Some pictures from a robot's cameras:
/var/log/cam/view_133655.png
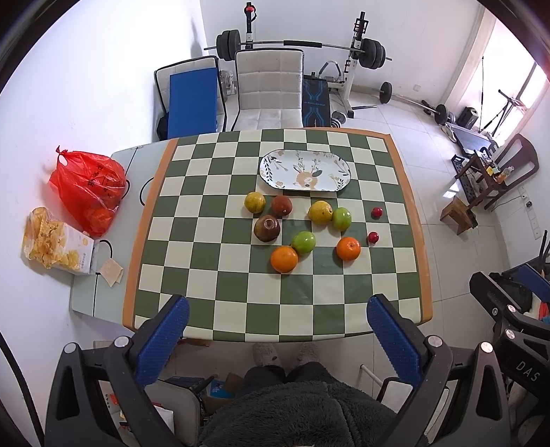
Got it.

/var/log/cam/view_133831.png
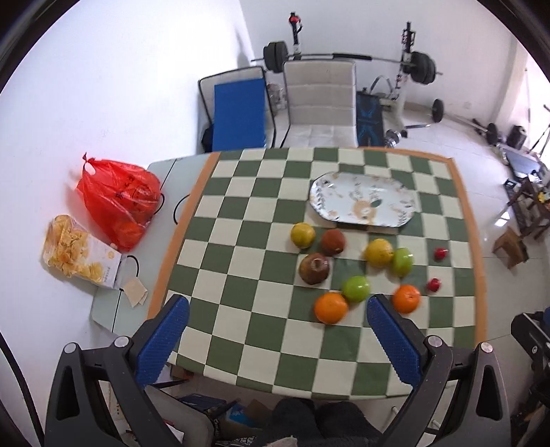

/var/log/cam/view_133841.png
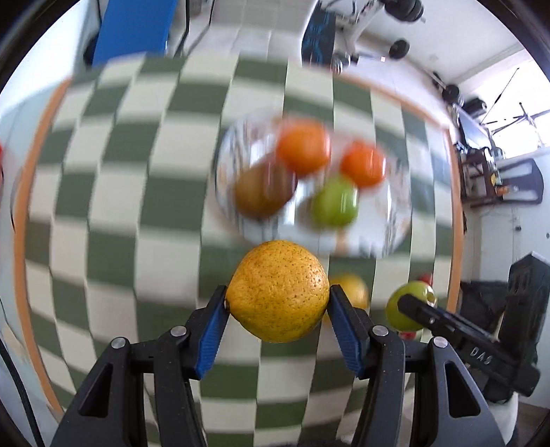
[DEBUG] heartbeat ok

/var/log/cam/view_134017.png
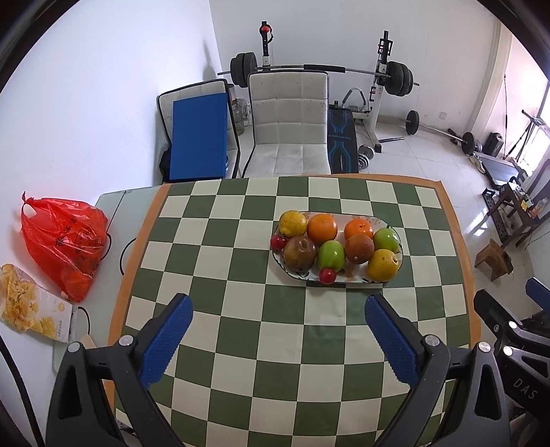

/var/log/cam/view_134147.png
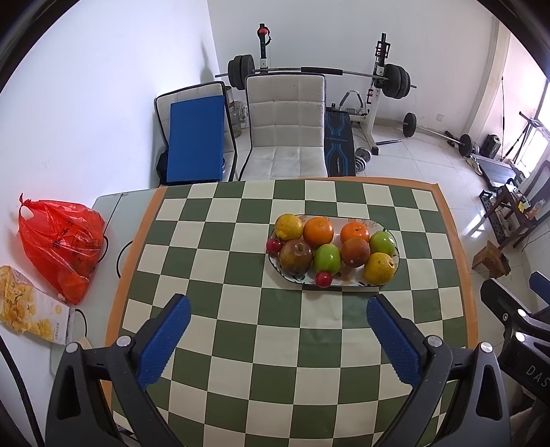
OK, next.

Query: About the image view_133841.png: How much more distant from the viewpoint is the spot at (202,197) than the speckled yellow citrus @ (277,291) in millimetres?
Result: 152 mm
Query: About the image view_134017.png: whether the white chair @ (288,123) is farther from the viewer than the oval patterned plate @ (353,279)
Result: yes
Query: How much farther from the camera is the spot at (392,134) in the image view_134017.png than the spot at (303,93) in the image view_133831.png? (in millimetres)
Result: 878 mm
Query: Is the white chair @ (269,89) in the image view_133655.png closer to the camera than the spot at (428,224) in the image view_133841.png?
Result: no
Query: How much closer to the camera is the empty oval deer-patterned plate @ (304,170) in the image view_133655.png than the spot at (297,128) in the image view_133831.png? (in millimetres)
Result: 556 mm
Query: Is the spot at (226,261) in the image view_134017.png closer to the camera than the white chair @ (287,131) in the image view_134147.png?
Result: yes
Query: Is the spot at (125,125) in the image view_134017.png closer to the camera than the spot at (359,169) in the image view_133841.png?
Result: no
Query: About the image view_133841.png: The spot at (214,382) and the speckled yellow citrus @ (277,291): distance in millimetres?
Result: 238 mm
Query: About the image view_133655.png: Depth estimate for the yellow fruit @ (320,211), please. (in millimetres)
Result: 541 mm
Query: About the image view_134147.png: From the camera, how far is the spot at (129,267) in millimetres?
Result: 453 mm
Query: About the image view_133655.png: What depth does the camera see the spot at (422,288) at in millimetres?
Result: 493 mm
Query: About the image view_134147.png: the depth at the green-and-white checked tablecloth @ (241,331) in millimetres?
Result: 366 mm
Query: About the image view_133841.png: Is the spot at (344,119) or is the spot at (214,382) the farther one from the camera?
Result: the spot at (344,119)
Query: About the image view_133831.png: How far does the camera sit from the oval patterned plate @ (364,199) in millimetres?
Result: 520 mm
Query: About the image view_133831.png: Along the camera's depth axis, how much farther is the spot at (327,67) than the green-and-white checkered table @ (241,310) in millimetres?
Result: 453 mm
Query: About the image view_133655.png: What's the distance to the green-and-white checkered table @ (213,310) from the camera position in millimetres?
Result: 484 mm
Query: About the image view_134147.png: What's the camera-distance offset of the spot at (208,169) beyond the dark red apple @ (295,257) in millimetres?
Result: 609 mm
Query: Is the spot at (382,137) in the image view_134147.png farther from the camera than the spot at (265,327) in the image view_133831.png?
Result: yes
